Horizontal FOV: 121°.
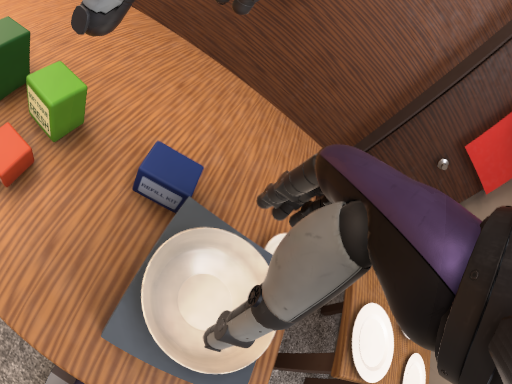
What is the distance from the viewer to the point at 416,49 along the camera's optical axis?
2.858 ft

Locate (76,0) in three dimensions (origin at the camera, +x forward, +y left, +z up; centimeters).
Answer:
(63.1, 81.3, 86.7)

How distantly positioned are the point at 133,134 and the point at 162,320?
46.0 cm

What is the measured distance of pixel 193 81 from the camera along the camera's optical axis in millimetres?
786

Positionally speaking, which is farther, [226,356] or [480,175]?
[480,175]

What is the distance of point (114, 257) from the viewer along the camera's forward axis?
1.296ft

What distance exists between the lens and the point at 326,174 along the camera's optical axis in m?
0.174

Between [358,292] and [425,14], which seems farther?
[425,14]

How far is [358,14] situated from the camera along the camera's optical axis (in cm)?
86.9

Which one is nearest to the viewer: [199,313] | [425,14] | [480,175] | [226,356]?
[226,356]

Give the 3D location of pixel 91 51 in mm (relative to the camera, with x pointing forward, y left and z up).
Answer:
(575, 542, 463)

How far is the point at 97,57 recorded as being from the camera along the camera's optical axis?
58.0 centimetres

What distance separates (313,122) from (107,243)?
1.248 m

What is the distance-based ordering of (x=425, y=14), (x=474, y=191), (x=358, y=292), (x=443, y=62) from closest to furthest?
(x=358, y=292), (x=425, y=14), (x=443, y=62), (x=474, y=191)

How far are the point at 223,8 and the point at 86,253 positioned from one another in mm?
1292

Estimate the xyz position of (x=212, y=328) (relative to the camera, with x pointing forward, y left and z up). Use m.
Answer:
(0.203, 0.041, -0.130)

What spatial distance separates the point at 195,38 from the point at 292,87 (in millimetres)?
643

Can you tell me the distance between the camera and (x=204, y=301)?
0.317 metres

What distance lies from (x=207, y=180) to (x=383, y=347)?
0.754 meters

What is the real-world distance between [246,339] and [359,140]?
1.382 meters

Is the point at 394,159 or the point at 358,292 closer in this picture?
the point at 358,292

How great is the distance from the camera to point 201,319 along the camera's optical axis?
300 mm

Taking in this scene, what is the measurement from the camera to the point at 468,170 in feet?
3.400
